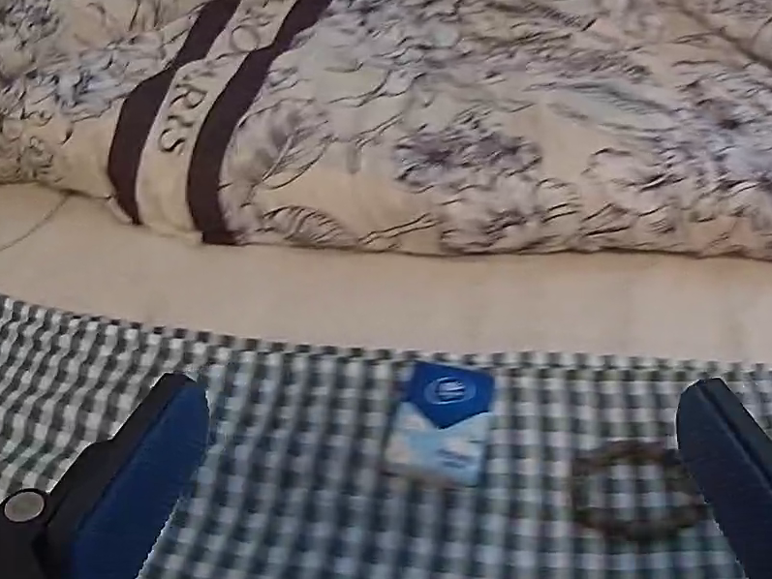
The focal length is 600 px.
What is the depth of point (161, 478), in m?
0.084
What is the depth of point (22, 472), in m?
0.284
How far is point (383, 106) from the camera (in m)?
0.522
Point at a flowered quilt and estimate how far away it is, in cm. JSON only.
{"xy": [224, 20], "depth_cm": 60.8}
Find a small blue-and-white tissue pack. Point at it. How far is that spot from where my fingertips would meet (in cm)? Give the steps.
Where the fingertips would meet: at (440, 370), depth ≈ 13.1 cm
Small blue-and-white tissue pack: at (440, 427), depth ≈ 32.5 cm
Ahead = object depth − fingertip depth = 32.5 − 13.1 = 19.4 cm
Right of the fingertips ≈ 0.0 cm
Down from the fingertips ≈ 8.6 cm
Straight-line distance = √(ahead² + right² + down²) = √(19.4² + 0.0² + 8.6²) = 21.2 cm
